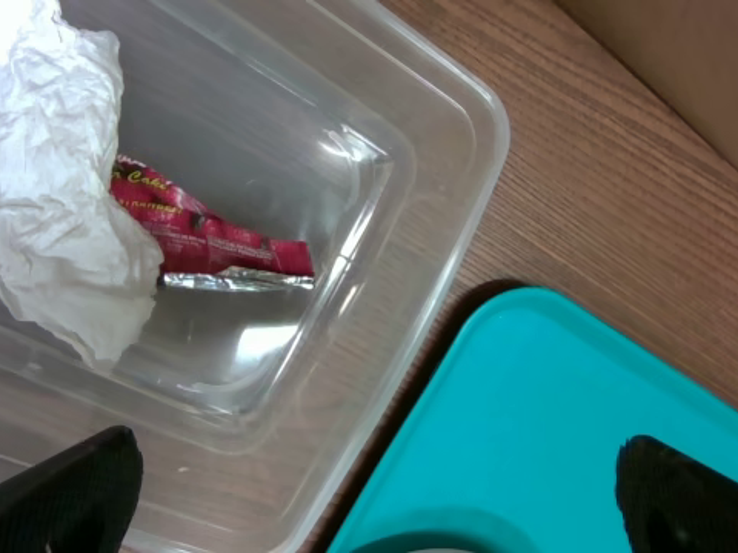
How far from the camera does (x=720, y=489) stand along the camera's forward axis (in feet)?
0.226

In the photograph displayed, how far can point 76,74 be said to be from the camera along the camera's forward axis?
0.620ft

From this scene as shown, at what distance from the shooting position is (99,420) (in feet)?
0.814

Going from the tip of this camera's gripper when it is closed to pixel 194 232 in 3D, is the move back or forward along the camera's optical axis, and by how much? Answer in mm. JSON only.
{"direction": "forward", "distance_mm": 126}

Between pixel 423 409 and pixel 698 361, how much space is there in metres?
0.209

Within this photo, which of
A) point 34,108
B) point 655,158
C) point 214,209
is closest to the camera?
point 34,108

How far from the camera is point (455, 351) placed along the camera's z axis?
284mm

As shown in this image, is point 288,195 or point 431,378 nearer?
point 288,195

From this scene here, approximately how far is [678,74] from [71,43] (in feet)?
1.005

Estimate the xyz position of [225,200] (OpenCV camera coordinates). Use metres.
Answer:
(-0.071, -0.038, 0.251)

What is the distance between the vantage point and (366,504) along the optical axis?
283 millimetres

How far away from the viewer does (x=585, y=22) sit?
0.941 feet

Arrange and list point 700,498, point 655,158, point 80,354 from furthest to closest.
point 655,158 → point 80,354 → point 700,498

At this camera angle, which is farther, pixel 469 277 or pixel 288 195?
pixel 469 277

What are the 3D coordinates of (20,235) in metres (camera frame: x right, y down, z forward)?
(-0.135, -0.016, 0.196)

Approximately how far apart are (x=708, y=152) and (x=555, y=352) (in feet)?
0.554

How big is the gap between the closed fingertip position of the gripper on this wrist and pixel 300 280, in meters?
0.129

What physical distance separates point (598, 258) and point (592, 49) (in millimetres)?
126

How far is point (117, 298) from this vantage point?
0.211 meters

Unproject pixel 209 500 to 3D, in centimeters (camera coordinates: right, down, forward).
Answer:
(-8.5, 11.9, 26.7)

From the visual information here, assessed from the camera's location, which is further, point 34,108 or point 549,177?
point 549,177

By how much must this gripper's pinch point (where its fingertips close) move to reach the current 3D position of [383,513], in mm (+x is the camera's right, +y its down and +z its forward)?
(7, 105, 196)

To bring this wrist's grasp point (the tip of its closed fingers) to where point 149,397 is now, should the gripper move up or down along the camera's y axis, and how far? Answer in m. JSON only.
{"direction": "down", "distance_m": 0.027}

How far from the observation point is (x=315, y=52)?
0.814 ft

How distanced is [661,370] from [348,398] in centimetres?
20.8

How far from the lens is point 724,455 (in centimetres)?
35.5

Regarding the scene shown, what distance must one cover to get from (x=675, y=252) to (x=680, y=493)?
0.984ft
